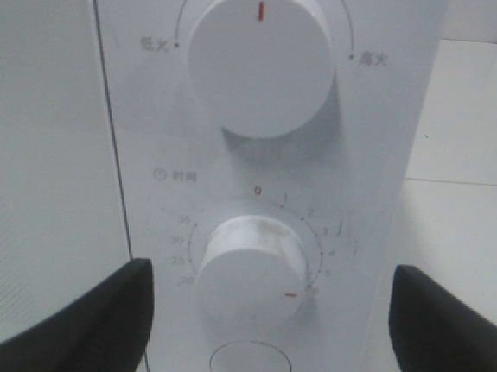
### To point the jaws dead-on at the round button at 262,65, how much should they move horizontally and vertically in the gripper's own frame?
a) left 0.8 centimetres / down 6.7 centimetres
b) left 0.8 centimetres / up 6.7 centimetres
b)

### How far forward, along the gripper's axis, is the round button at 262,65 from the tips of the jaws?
1.3 centimetres

